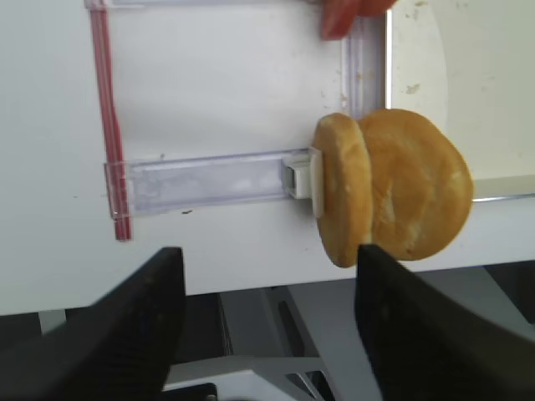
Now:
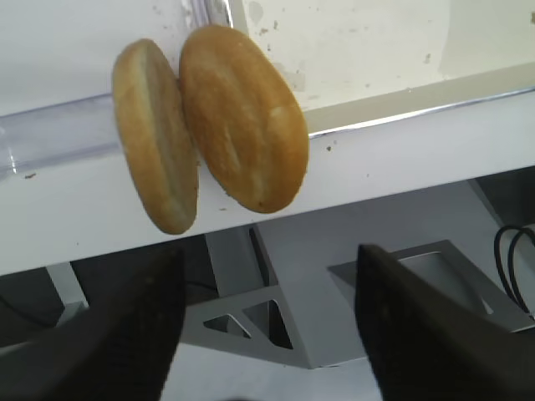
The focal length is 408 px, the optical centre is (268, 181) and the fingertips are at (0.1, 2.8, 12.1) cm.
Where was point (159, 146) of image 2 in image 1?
[371, 190]
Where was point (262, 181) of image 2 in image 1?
[419, 231]
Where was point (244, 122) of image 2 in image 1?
[417, 182]
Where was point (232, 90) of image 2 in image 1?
[413, 157]
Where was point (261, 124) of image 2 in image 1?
[437, 184]
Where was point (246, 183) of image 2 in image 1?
[396, 232]
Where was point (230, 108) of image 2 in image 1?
[404, 170]
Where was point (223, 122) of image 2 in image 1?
[389, 181]
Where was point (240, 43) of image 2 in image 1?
[428, 123]
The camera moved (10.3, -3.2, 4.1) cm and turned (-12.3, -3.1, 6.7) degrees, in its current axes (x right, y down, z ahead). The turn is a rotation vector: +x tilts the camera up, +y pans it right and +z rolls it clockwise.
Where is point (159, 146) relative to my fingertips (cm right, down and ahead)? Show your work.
In image 1: (371, 190)
Lens distortion: small
With the camera's turn undone = (371, 190) rotated by (12.3, 3.1, -6.7) degrees = (393, 87)
Disparity in x = 393 - 159 = 234 px
Pixels from centre = 393 - 268 = 125 px
Depth = (focal length * move right - pixels from centre * move ahead) / disparity = (408 * 10.3 - 125 * 4.1) / 234 = (4202.4 - 512.5) / 234 = 3689.9 / 234 = 15.8 cm
Right of the camera = (x - centre x) * depth / focal length = (159 - 268) * 15.8 / 408 = -4.2 cm
Down from the camera = (y - centre y) * depth / focal length = (146 - 181) * 15.8 / 408 = -1.4 cm
Offset = (right, down, depth) - fingertips = (-4.2, -1.4, 15.8) - (0.1, 2.8, 12.1) = (-4.3, -4.2, 3.7) cm
Is that point where the fingertips would close? no
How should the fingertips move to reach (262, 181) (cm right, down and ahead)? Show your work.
In image 1: (419, 231)
Lens distortion: small
With the camera's turn undone = (419, 231) rotated by (12.3, 3.1, -6.7) degrees = (445, 124)
Disparity in x = 445 - 262 = 183 px
Pixels from centre = 445 - 268 = 177 px
Depth = (focal length * move right - pixels from centre * move ahead) / disparity = (408 * 10.3 - 177 * 4.1) / 183 = (4202.4 - 725.7) / 183 = 3476.7 / 183 = 19.0 cm
Right of the camera = (x - centre x) * depth / focal length = (262 - 268) * 19.0 / 408 = -0.3 cm
Down from the camera = (y - centre y) * depth / focal length = (181 - 181) * 19.0 / 408 = 0.0 cm
Offset = (right, down, depth) - fingertips = (-0.3, 0.0, 19.0) - (0.1, 2.8, 12.1) = (-0.4, -2.8, 6.9) cm
Is that point where the fingertips would close? no
